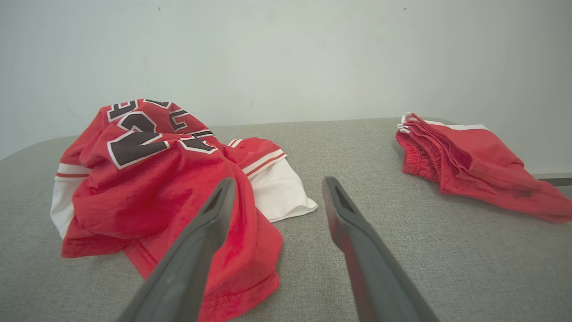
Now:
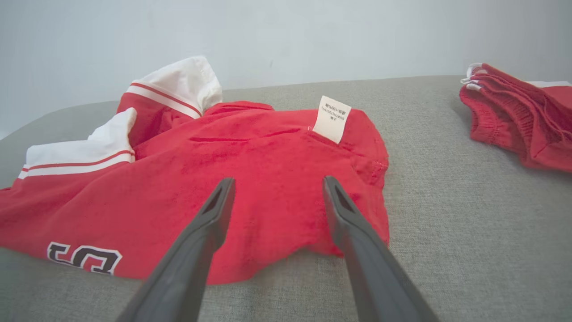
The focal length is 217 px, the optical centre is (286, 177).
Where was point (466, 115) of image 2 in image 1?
[401, 153]
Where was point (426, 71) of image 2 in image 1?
[383, 112]
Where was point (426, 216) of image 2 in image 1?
hidden
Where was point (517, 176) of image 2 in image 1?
[434, 200]
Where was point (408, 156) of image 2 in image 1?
[352, 186]
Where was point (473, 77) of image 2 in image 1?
[405, 123]
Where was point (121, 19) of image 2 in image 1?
[115, 61]
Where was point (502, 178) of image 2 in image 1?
[422, 202]
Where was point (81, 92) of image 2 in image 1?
[69, 123]
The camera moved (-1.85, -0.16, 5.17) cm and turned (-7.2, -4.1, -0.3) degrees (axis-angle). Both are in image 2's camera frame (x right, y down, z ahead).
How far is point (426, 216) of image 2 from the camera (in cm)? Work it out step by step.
Match in image 1: hidden, so can't triangulate
Depth by eye ≈ 17.0 cm
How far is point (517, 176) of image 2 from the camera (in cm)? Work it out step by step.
Match in image 1: (434, 200)
Lens distortion: too large to triangulate
Depth by eye ≈ 18.7 cm
